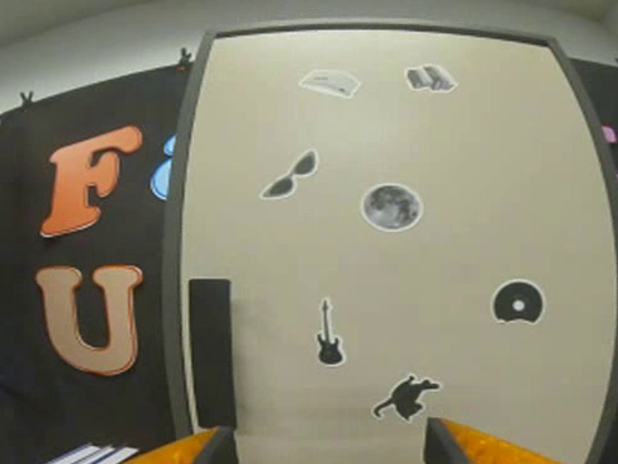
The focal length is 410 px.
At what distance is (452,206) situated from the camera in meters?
0.30

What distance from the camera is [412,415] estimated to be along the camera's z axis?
275mm

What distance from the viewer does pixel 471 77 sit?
1.054 feet

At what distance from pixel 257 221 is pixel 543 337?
246 mm

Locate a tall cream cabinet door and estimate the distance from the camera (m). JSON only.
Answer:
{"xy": [394, 250], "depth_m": 0.298}

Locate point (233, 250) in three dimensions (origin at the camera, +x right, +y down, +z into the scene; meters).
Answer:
(-0.057, 0.015, 0.308)

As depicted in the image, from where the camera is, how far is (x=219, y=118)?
12.99 inches

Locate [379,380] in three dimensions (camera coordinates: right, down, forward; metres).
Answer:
(0.051, 0.124, 0.282)

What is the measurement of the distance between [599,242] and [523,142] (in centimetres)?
11.5

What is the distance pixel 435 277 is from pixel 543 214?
0.11m

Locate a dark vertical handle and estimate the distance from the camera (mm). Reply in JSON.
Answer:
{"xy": [212, 353], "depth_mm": 285}

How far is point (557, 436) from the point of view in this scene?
262 millimetres

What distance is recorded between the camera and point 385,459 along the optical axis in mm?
271

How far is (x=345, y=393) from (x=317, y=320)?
6.7 cm

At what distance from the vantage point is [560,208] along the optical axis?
29.5 centimetres

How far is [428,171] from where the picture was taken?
1.009 ft
